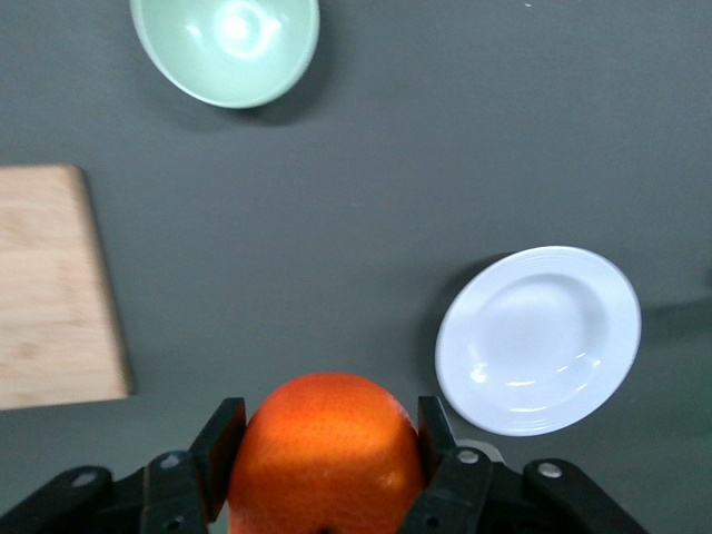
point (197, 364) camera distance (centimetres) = 46
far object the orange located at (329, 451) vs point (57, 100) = point (57, 100)
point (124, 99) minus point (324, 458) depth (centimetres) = 26
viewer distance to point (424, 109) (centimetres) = 41
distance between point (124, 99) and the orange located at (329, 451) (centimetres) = 39
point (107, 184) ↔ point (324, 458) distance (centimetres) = 39
